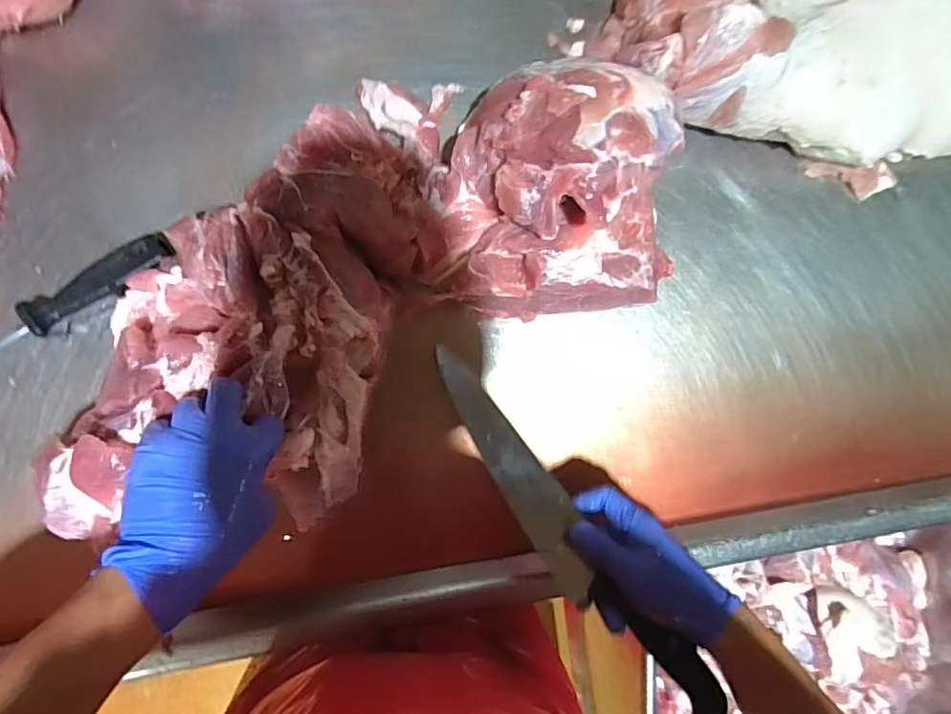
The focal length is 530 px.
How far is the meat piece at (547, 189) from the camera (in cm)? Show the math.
Opposite edges: (562, 59), (562, 313)
Physical size ≈ 22.0 cm
Size in pixels = 313 − 59 = 254 px
Distance from the camera = focal length × physical size ÷ size in pixels = 530 × 22.0 ÷ 254 = 45.9 cm
